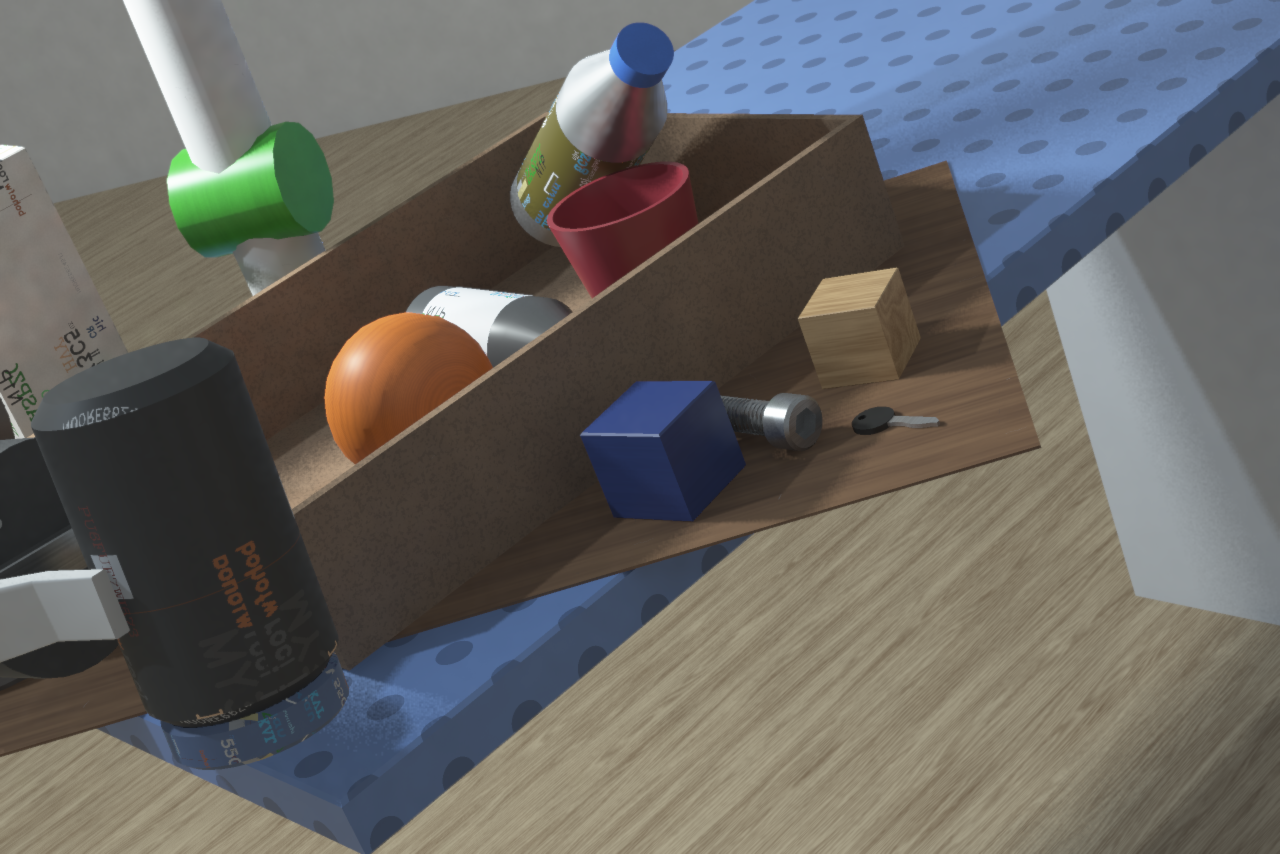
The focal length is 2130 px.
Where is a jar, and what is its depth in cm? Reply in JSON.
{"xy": [195, 550], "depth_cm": 63.7}
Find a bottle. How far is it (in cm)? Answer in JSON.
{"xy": [595, 124], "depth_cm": 108.5}
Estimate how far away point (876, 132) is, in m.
1.271
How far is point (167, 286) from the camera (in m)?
3.989
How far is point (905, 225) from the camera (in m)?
1.128
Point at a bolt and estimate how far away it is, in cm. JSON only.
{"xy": [778, 419], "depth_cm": 93.3}
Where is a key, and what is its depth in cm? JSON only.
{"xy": [887, 419], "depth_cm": 93.6}
